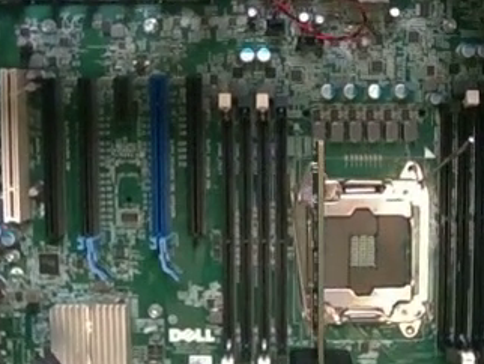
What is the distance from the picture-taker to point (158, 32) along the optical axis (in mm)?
338

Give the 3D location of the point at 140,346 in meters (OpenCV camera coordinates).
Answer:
(-0.059, 0.096, 0.358)

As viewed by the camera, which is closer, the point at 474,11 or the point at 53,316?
the point at 474,11

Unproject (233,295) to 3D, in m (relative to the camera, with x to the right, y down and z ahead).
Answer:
(-0.004, 0.066, 0.349)

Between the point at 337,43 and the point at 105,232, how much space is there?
0.568 feet

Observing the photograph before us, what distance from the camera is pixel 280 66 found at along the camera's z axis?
33.6cm

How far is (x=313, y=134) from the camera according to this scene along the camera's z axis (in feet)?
1.11

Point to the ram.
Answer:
(320,229)

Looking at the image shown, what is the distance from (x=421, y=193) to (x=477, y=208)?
3.3 cm

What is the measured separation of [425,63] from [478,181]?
7.4 cm

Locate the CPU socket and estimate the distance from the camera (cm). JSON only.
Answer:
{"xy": [368, 253], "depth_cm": 34.3}

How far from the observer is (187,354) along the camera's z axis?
0.36 meters

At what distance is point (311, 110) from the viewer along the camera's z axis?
33.8cm

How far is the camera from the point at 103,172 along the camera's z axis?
0.35 meters

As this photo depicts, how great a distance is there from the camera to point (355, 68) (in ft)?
1.09

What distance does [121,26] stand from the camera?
0.34 m

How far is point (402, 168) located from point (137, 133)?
0.15 m
